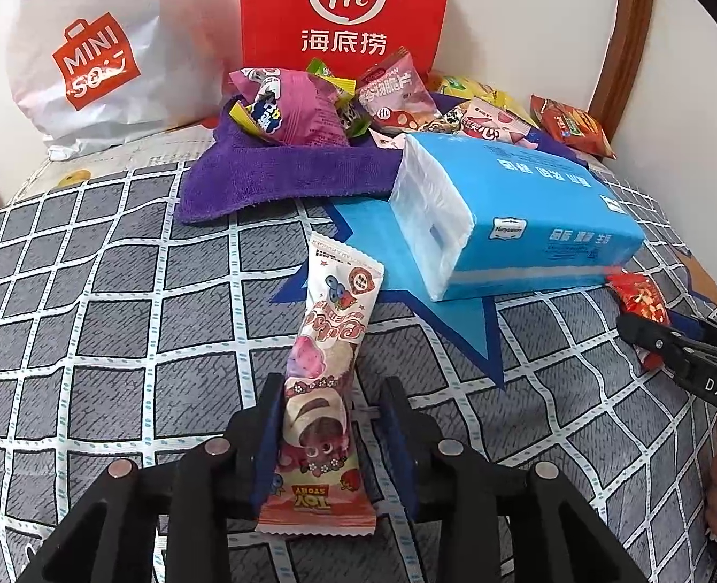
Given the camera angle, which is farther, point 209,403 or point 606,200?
point 606,200

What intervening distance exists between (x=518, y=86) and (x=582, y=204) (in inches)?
18.85

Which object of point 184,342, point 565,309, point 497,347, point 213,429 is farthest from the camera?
point 565,309

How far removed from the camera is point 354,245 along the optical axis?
179 mm

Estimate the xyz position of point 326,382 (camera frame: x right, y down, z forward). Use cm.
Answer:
(-1.0, 3.0, 10.4)

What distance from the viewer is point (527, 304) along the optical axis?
168 mm

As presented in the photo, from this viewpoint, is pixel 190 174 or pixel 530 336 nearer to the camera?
pixel 530 336

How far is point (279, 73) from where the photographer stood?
0.603 feet

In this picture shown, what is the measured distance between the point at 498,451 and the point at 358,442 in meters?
0.057

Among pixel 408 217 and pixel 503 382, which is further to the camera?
pixel 408 217

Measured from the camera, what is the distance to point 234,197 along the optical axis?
16.5cm

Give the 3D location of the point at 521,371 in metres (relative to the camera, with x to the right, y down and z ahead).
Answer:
(0.078, 0.037, 0.139)

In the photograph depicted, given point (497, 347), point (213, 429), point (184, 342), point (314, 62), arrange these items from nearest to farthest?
point (213, 429)
point (184, 342)
point (497, 347)
point (314, 62)

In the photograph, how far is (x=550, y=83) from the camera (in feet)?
1.494

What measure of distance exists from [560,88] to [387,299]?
0.640 m

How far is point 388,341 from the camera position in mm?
141

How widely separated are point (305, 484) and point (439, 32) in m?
0.429

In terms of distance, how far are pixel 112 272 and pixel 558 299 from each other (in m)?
0.258

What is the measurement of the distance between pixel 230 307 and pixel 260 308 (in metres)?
0.014

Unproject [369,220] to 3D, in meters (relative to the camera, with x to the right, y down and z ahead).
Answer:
(0.007, -0.043, 0.196)

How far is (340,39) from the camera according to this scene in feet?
0.936

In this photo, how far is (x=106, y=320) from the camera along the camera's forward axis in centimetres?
12.4

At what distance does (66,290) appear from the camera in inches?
5.16
